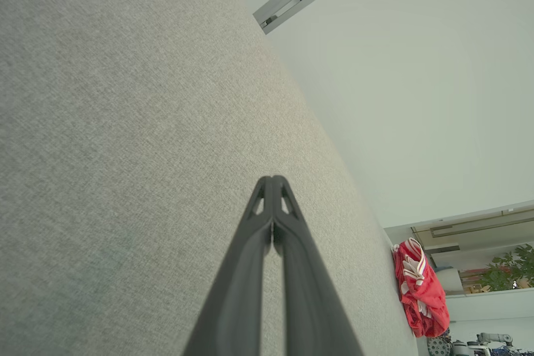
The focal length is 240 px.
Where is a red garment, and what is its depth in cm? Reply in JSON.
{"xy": [422, 295], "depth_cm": 48.2}
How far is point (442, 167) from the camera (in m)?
0.776
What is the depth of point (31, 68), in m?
0.115
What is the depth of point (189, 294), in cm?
15.0
